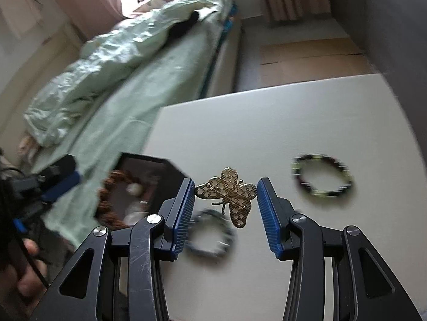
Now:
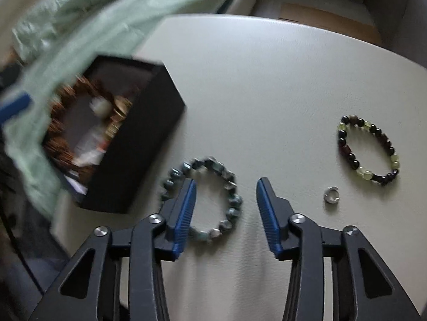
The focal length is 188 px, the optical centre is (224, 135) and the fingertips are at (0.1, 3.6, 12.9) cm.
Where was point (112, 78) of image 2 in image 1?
[137, 169]
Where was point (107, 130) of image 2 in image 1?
[142, 203]
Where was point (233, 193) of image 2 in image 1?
[227, 226]
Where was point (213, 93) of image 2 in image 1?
[206, 165]
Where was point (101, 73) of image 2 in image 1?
[128, 165]
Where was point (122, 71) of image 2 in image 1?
[142, 163]
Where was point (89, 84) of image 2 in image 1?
[122, 174]
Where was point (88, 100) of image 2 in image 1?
[125, 186]
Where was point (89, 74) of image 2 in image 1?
[119, 167]
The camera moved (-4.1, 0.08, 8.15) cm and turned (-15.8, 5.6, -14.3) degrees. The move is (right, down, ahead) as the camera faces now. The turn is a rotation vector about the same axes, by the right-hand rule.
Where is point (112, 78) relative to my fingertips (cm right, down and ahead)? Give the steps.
Match in image 1: (137, 169)
Lens distortion: too large to triangulate
Depth ≈ 16.1 cm
Right of the camera ≈ -11.5 cm
Down from the camera ≈ -5.8 cm
Offset = (right, down, depth) - fingertips = (-11.5, -5.8, 16.1) - (0.1, 3.6, 12.9) = (-11.6, -9.4, 3.2) cm
Between the fingers? no
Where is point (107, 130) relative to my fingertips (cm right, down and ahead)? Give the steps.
Match in image 1: (142, 203)
Lens distortion: too large to triangulate
Depth ≈ 14.1 cm
Right of the camera ≈ -10.2 cm
Down from the camera ≈ -0.5 cm
Offset = (right, down, depth) - fingertips = (-10.2, -0.5, 14.1) - (0.1, 3.6, 12.9) = (-10.3, -4.1, 1.2) cm
Between the fingers? no
